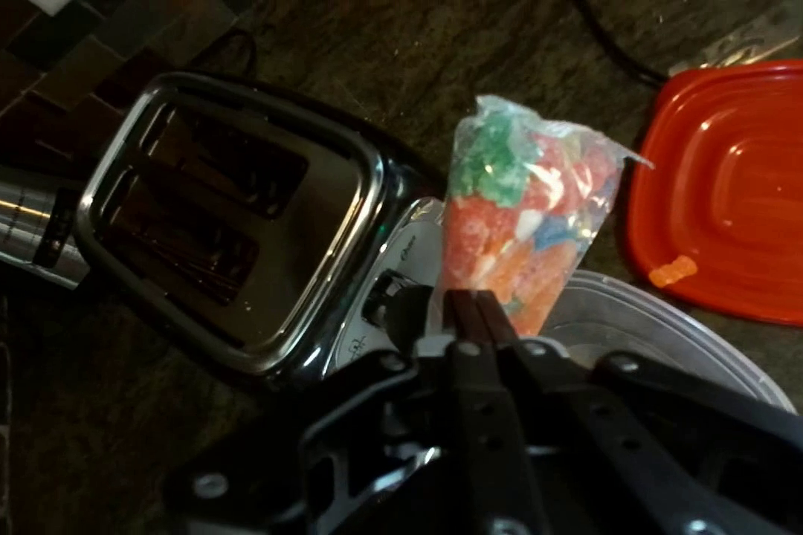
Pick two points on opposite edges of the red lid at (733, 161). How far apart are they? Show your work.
Actual size ≈ 15.7 cm
Endpoints: (733, 67), (733, 313)
Size in the image = 313 - 67 = 246 px
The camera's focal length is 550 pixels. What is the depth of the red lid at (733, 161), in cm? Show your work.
Depth = focal length * actual size / size in the image = 550 * 15.7 / 246 = 35.1 cm
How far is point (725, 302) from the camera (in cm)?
31.9
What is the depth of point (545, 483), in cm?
8.7
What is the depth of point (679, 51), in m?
0.385
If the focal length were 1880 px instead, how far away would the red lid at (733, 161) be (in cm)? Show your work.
Depth = focal length * actual size / size in the image = 1880 * 15.7 / 246 = 120.0 cm
